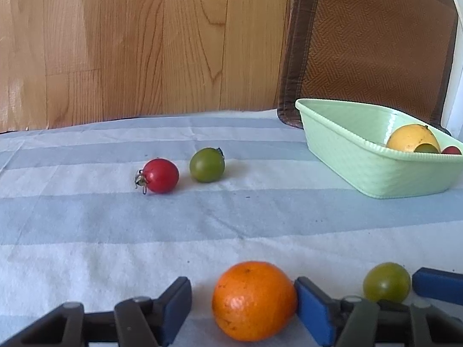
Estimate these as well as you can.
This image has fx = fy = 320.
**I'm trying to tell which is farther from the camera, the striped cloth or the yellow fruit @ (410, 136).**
the yellow fruit

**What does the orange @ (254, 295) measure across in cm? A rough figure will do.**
4 centimetres

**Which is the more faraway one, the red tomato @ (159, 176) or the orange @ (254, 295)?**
the red tomato

